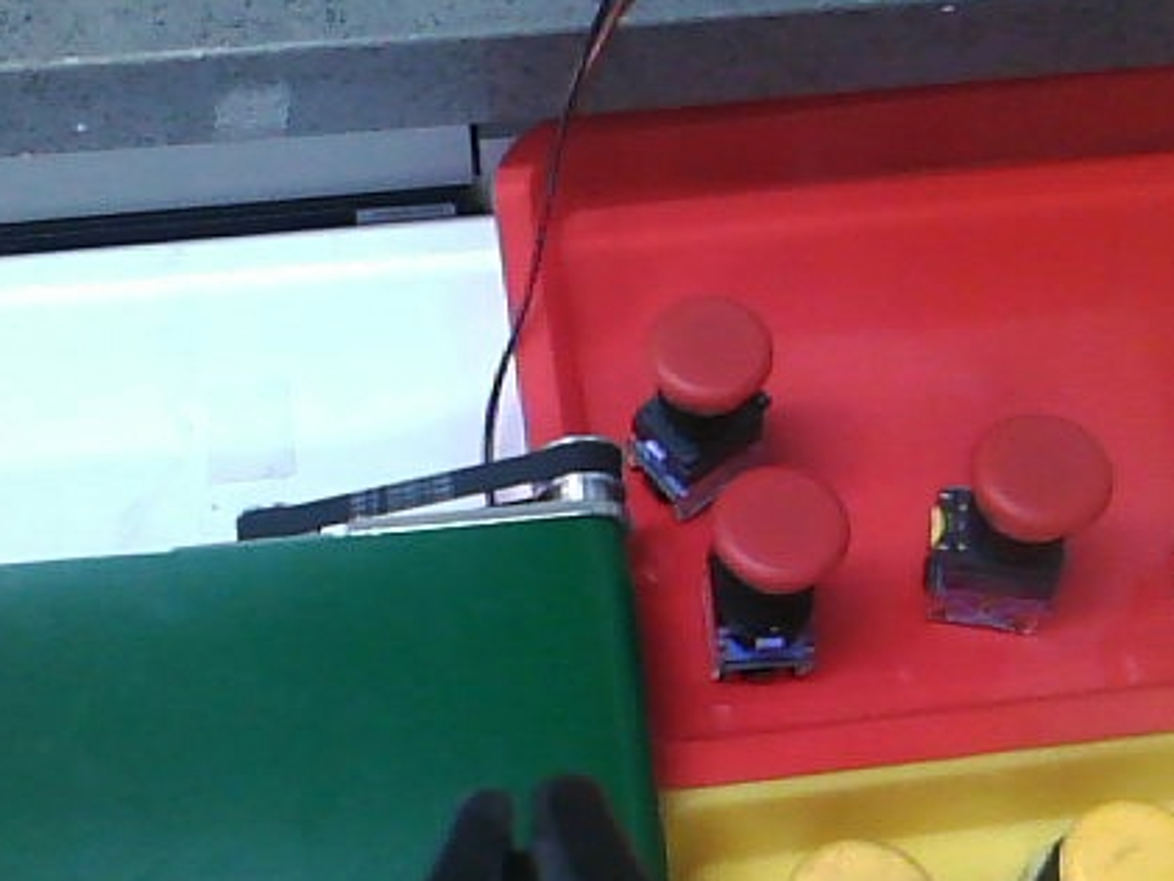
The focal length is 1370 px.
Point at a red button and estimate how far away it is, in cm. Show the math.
Location: (1041, 475)
Edges: (974, 479), (1111, 479)
Size in the image = 1111 − 974 = 137 px
Actual size ≈ 3.6 cm
Depth = focal length × actual size ÷ size in the image = 1370 × 3.6 ÷ 137 = 36.0 cm
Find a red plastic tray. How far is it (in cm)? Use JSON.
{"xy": [1167, 257], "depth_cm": 50.8}
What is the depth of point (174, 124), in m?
0.463
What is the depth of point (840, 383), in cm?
48.5
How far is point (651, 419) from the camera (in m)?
0.435
